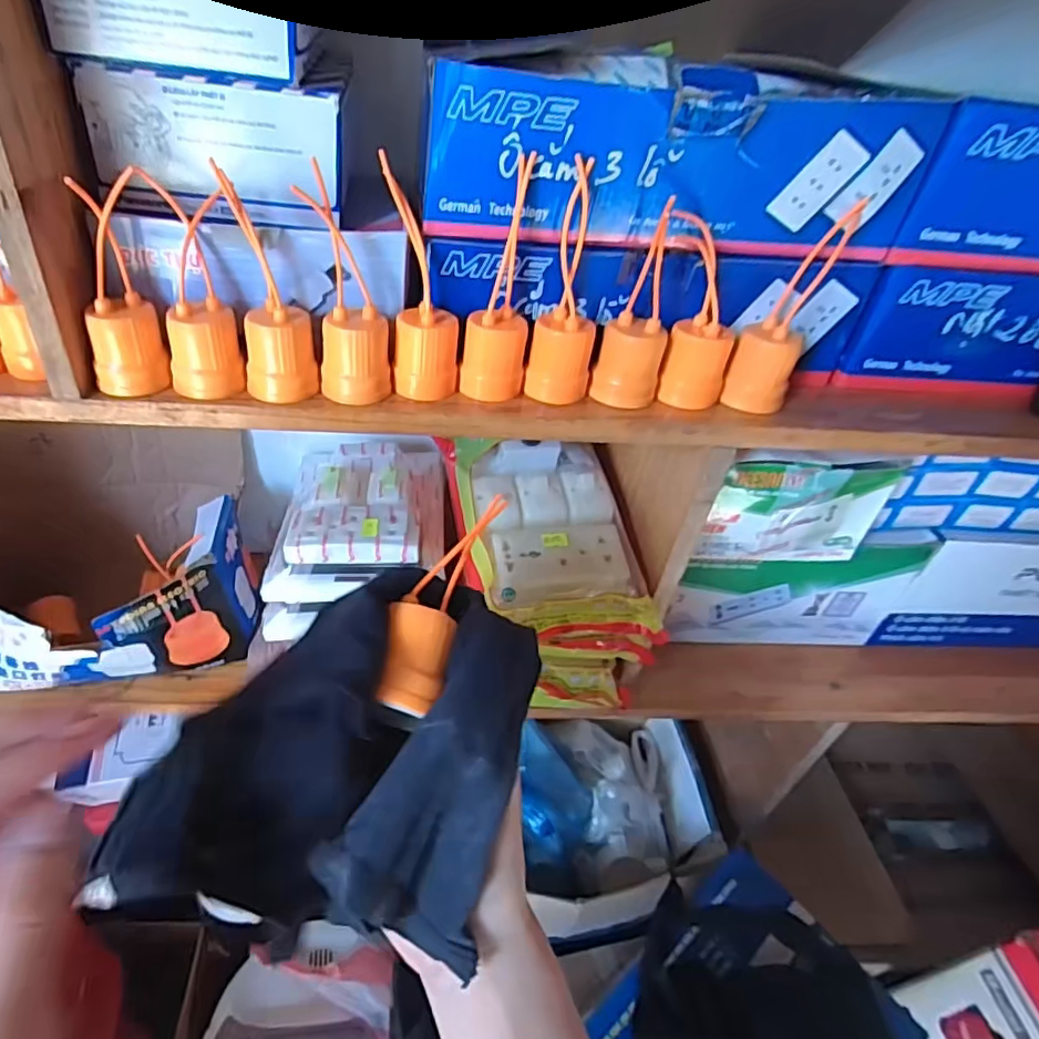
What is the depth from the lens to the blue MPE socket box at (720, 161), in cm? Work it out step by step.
Edge pixels: (425, 144), (921, 184)
Actual span parallel to the image plane: about 28.9 cm
Span in the image = sqrt((921 - 425)^2 + (184 - 144)^2) = 498 px
Focal length: about 620 px
Distance = focal length * actual span / span in the image = 620 * 28.9 / 498 = 36.0 cm
